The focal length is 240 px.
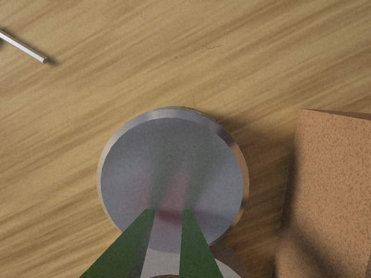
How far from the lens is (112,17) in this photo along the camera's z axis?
0.483ft

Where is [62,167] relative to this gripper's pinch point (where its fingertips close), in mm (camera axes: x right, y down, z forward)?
(-77, -20, 38)

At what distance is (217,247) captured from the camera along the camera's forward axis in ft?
0.530

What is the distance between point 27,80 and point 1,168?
0.066m

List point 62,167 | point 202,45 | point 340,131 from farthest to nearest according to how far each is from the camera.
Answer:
point 62,167, point 202,45, point 340,131

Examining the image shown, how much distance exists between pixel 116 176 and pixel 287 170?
10.9cm

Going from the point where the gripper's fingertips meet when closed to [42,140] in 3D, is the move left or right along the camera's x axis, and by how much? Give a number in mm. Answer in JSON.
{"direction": "left", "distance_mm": 89}

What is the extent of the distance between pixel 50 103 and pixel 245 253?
17.0 centimetres

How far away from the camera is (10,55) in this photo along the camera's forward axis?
6.12 inches

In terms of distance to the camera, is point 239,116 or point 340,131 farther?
point 239,116

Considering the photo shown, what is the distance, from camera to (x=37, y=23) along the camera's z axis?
15.1 cm

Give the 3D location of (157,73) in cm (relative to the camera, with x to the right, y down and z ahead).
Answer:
(-1.8, -4.2, 15.2)

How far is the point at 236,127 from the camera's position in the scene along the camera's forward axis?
0.156 m

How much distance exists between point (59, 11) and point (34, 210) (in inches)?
5.40

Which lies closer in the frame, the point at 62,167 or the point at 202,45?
the point at 202,45

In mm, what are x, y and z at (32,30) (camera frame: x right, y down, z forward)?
(-96, -68, 152)

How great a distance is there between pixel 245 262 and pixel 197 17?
0.555 ft

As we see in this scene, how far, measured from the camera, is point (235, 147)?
0.412 ft

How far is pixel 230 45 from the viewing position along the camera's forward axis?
0.147m

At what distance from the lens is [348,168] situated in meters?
0.098

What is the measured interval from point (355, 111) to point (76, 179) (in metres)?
0.189

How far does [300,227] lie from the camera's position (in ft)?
0.450

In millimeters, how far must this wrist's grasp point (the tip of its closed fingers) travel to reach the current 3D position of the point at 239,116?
74

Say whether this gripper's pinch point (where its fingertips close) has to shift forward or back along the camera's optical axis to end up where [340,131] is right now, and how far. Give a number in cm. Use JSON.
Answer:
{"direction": "back", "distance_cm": 2.5}

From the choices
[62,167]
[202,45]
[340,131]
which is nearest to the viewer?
[340,131]

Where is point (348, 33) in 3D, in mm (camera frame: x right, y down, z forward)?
(96, -62, 142)
